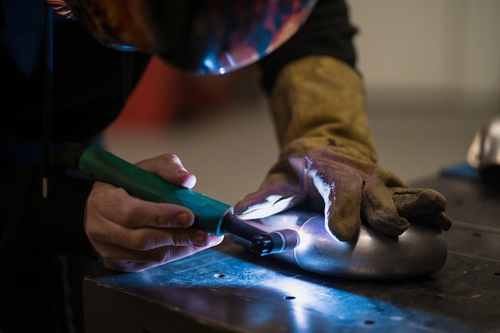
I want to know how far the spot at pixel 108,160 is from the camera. About 31.8 in
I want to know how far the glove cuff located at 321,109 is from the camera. About 39.0 in
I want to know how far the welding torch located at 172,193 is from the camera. About 30.5 in
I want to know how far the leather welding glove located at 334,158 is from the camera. About 34.3 in
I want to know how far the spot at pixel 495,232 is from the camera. About 36.7 in
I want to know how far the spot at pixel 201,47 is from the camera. About 25.1 in
